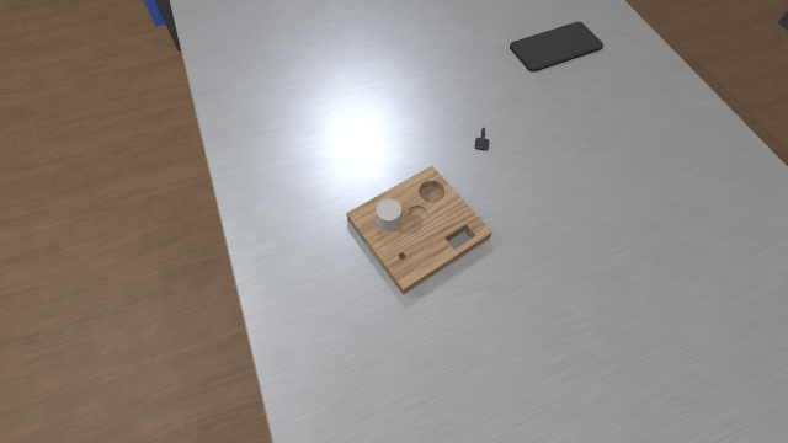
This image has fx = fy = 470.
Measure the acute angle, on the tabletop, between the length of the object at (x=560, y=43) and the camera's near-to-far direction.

roughly 63°

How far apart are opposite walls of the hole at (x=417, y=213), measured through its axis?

roughly 25 millimetres

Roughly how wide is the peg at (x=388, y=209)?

roughly 32 millimetres

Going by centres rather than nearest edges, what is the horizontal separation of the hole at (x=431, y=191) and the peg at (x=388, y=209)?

roughly 73 millimetres

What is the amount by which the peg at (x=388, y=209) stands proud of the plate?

roughly 24 millimetres

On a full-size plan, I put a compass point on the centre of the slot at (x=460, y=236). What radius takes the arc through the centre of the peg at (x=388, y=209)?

roughly 94 millimetres

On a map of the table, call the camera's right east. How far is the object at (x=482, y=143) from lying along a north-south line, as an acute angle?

roughly 9°

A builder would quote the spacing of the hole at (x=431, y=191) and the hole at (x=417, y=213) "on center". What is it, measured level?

roughly 40 millimetres

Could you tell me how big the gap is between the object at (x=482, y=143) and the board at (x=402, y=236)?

roughly 80 millimetres

